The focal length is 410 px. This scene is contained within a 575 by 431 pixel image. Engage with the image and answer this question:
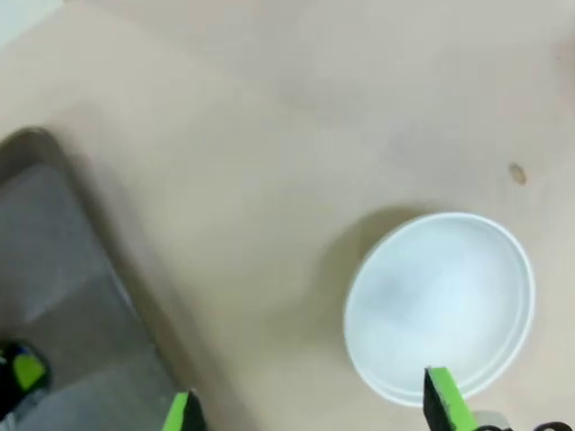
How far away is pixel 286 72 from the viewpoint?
237mm

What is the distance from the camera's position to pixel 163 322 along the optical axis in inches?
9.58

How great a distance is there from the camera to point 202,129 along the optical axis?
9.20 inches

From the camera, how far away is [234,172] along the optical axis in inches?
9.45

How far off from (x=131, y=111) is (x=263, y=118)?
0.079 metres

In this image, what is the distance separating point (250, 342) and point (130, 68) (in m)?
0.185

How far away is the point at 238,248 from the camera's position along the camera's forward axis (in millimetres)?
244

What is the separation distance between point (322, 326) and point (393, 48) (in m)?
0.187

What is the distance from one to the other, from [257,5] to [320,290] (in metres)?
0.181

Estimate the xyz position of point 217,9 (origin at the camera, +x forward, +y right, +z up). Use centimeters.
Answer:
(22.3, -4.1, 12.4)

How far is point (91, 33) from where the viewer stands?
0.699ft

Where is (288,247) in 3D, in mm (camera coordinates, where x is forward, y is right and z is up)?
(248, 0, -19)

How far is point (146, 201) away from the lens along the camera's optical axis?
0.234 metres

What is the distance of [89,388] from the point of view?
9.41 inches

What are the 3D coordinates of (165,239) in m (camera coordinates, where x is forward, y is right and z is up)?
(0.238, -0.073, -0.014)

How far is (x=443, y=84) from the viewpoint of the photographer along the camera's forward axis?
25.7 cm

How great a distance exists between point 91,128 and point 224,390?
0.188m

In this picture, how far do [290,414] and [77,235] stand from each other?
0.609 ft
